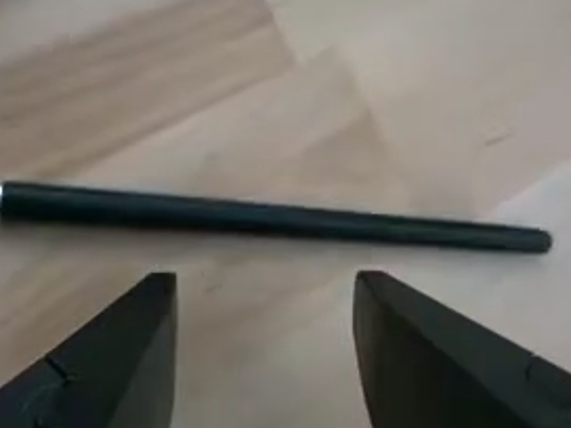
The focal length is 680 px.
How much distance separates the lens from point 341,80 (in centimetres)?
13.1

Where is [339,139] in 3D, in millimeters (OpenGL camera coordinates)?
(10, 14, -130)

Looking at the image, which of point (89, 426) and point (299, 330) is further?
point (299, 330)

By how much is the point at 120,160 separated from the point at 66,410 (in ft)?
0.198

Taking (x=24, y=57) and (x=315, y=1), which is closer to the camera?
(x=24, y=57)

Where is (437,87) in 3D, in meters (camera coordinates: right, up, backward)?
(0.030, 0.025, -0.138)

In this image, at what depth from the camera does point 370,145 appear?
0.132m

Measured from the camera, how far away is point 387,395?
9.5 cm

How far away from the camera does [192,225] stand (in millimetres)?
116

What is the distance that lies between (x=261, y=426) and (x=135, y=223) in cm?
4.2

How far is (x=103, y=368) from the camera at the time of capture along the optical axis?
71 millimetres

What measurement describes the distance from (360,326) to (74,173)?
5.3 centimetres

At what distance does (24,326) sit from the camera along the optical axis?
108 mm

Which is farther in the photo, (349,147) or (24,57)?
(349,147)

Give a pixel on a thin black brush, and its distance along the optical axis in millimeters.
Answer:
(120,206), 111 millimeters

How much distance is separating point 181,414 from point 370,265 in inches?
1.73

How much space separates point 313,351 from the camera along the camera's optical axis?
0.412 ft

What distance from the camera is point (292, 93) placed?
12.7 centimetres
